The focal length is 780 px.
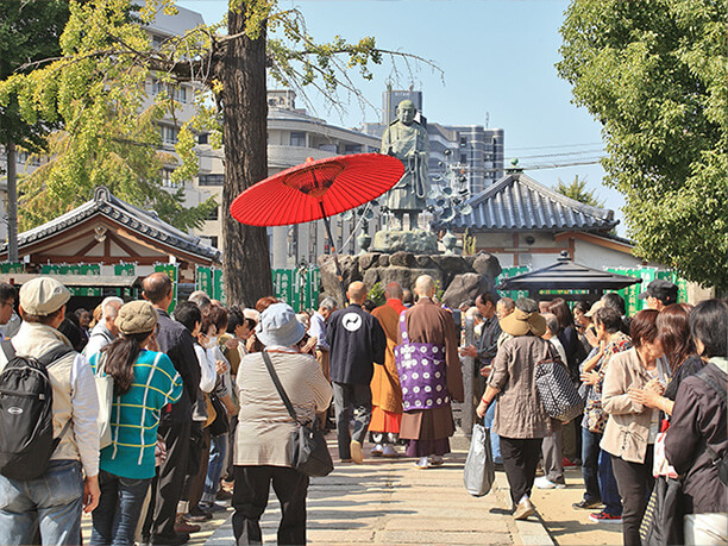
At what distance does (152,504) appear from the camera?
5.34 m

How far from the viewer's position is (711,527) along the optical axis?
3.53 metres

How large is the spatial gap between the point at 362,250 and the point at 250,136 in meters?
12.7

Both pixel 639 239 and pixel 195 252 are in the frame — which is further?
pixel 195 252

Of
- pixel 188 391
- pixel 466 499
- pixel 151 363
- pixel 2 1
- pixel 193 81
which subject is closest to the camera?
pixel 151 363

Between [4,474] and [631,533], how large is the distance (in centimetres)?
372

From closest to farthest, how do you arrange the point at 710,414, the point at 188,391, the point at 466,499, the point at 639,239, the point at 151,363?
the point at 710,414
the point at 151,363
the point at 188,391
the point at 466,499
the point at 639,239

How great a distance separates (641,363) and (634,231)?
674 centimetres

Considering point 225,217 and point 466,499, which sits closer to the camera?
point 466,499

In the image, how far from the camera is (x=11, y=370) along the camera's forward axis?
384 centimetres

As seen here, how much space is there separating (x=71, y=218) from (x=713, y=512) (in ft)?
42.7

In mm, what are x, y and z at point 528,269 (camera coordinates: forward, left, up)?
(21609, -4594, 100)

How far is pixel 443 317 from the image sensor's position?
27.4ft

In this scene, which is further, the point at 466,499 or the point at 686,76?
the point at 686,76

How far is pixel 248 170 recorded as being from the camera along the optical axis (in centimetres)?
925

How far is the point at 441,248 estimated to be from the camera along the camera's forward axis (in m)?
26.2

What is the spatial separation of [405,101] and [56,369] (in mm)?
17698

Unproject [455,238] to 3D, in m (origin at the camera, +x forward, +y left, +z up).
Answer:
(21.19, -2.49, 0.94)

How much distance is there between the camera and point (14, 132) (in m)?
14.3

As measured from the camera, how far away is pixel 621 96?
35.3ft

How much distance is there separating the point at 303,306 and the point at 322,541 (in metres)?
14.8

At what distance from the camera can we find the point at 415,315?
8.40 metres

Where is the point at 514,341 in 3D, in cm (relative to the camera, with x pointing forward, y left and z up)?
(635, -123, -57)
